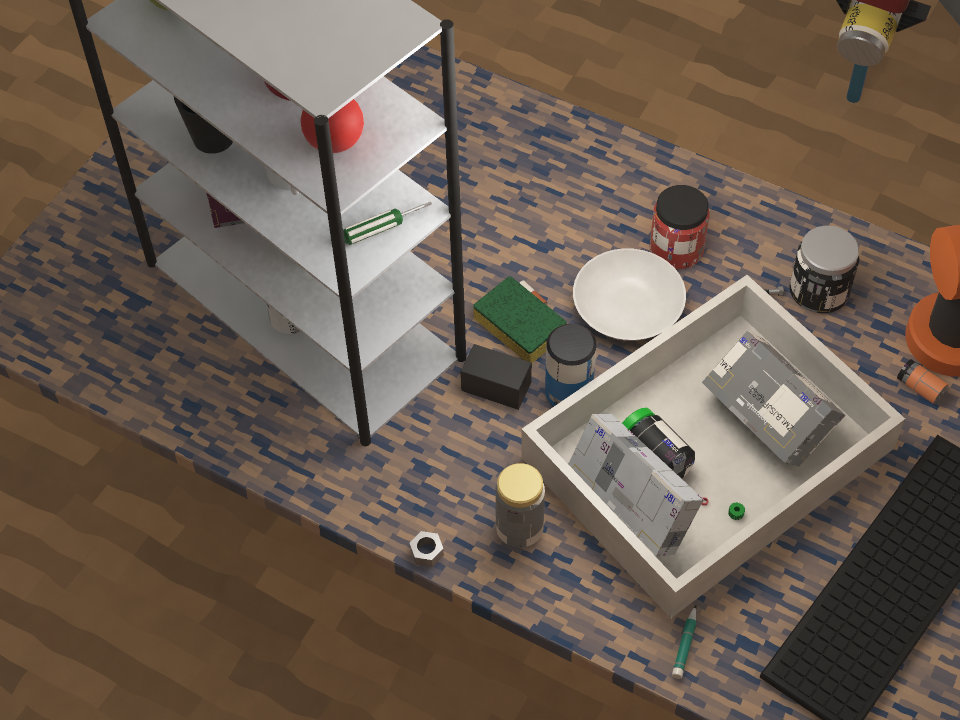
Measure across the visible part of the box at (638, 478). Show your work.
Actual size ~ 9.1 cm
Edges: (611, 508), (658, 457)
Apparent size = sqrt((658 - 611)**2 + (508 - 457)**2) = 69 px
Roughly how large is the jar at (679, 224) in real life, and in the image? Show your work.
Actual size ~ 11.8 cm
Edges: (673, 266), (685, 185)
Apparent size = sqrt((685 - 673)**2 + (266 - 185)**2) = 82 px
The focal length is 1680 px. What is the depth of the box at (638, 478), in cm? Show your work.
Distance from the camera = focal length * actual size / apparent size = 1680 * 9.1 / 69 = 221.6 cm
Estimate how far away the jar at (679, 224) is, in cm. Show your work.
Distance from the camera = focal length * actual size / apparent size = 1680 * 11.8 / 82 = 241.8 cm
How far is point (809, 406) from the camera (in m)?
2.180
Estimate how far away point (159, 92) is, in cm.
219.5
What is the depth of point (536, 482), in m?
2.096
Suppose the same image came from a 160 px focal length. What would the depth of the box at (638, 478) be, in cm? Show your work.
Distance from the camera = focal length * actual size / apparent size = 160 * 9.1 / 69 = 21.1 cm
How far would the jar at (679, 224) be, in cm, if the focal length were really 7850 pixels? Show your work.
Distance from the camera = focal length * actual size / apparent size = 7850 * 11.8 / 82 = 1129.6 cm
